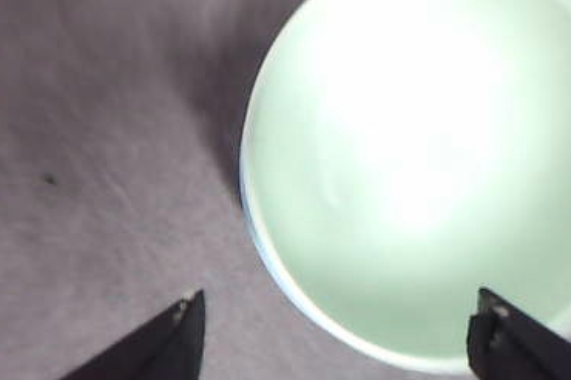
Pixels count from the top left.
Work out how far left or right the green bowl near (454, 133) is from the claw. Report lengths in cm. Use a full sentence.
The side offset from the fingertips to the green bowl near (454, 133) works out to 5.0 cm to the right.
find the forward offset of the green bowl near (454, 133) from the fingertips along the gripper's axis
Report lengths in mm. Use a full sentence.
Counting only the direction the gripper points, the green bowl near (454, 133) is ahead of the jaw tips by 178 mm.
